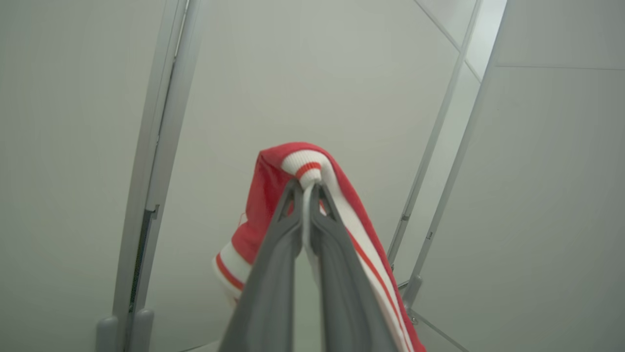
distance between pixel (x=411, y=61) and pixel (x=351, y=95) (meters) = 0.33
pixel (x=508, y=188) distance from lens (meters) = 0.73
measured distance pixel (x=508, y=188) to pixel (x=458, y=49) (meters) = 0.62
